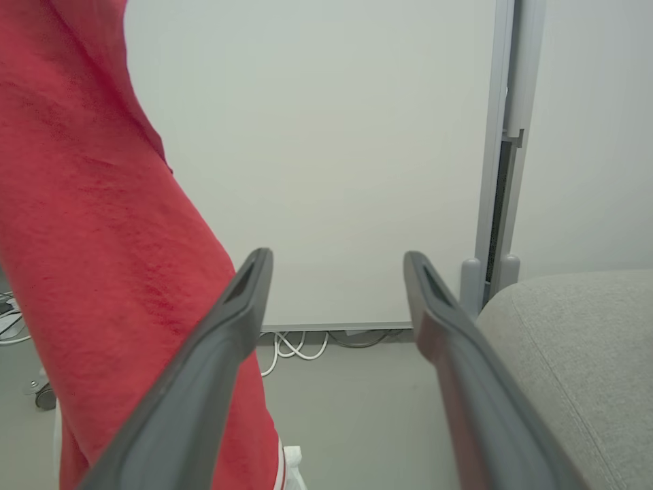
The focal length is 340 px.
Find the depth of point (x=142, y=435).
I'd say 5.6cm.
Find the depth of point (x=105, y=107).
I'd say 14.4cm.
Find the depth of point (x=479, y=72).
I'd say 55.3cm.
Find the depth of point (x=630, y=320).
I'd say 31.1cm.
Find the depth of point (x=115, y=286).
I'd say 14.7cm.
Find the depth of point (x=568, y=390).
I'd say 27.5cm.
